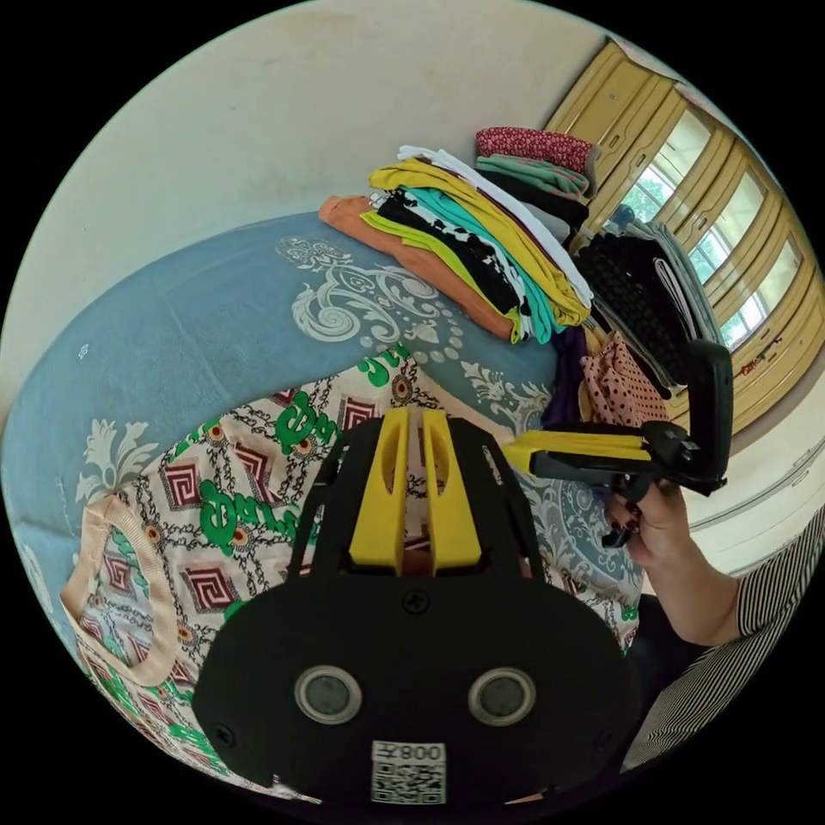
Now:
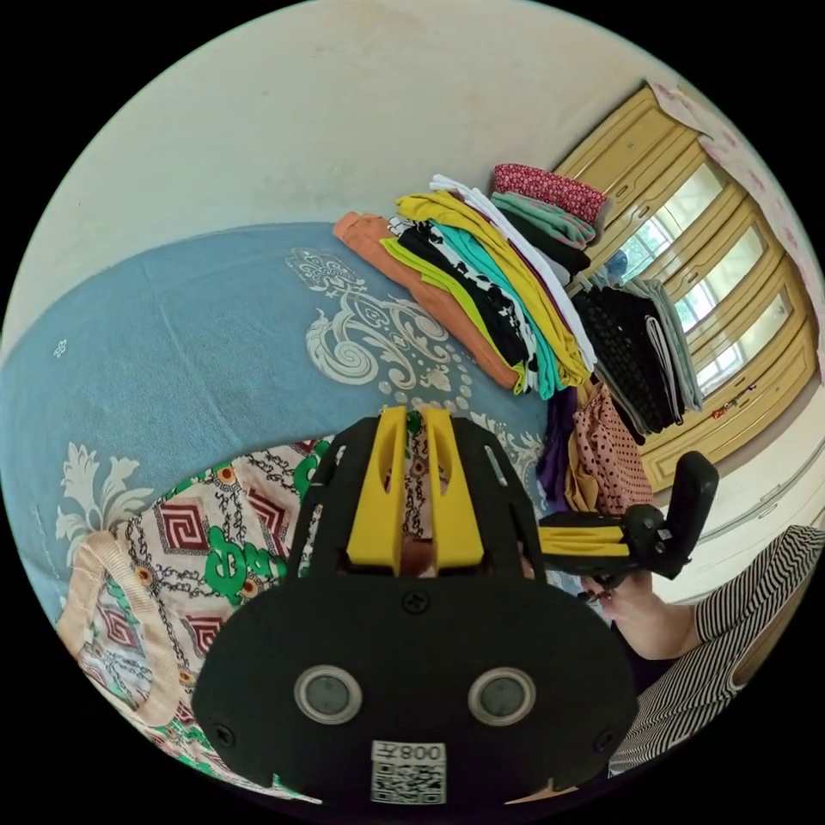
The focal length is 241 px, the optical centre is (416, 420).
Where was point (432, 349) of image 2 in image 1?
[420, 306]
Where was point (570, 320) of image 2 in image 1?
[557, 257]
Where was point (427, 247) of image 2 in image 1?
[405, 213]
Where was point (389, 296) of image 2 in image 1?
[376, 265]
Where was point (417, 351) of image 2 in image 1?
[402, 309]
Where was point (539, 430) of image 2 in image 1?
[544, 381]
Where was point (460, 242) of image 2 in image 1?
[432, 201]
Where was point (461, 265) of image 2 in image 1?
[437, 223]
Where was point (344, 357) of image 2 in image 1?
[327, 319]
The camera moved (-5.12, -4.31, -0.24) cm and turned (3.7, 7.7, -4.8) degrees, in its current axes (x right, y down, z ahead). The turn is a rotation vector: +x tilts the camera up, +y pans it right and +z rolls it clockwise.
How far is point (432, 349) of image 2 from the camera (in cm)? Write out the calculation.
Same point in image 1: (420, 306)
Lens distortion: small
With the camera's turn undone = (420, 306) rotated by (-3.7, -7.7, 4.8) degrees = (397, 323)
Disparity in x = 397 − 432 = -35 px
Pixels from centre = 397 − 416 = -19 px
Depth = (focal length × move right − pixels from centre × move ahead) ÷ disparity = (241 × (-5.12) − (-19) × (-0.24)) ÷ (-35) = (-1233.92 − 4.56) ÷ (-35) = -1238.48 ÷ (-35) = 35.4 cm
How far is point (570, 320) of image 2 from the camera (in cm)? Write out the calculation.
Same point in image 1: (557, 257)
Lens distortion: too large to triangulate
Depth ≈ 29.1 cm
